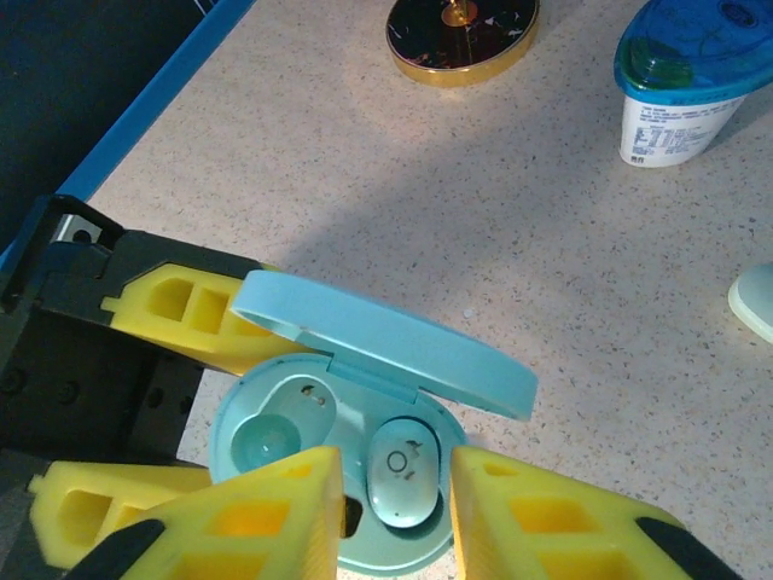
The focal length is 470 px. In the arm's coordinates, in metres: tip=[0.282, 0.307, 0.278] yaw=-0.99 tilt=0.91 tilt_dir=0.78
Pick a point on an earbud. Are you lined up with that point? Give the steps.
Earbud: pixel (401, 469)
Going straight down, the gripper lands at: (404, 473)
Error right in the image ~ -0.001 m
Error up in the image ~ 0.001 m
Image right, in the arm's axes = (cos(yaw), sin(yaw)) = (cos(-0.99), sin(-0.99)) = (0.549, -0.836)
Image up, in the arm's axes = (-sin(yaw), cos(yaw)) = (0.836, 0.549)
Move = error right * image right + error up * image up = -0.001 * (0.549, -0.836) + 0.001 * (0.836, 0.549) = (0.000, 0.001) m
Target = tip + move = (0.282, 0.307) + (0.000, 0.001) = (0.282, 0.308) m
Distance to move = sqrt(0.000**2 + 0.001**2) = 0.001 m
Lined up (within 0.02 m)? 0.001 < 0.02, so yes
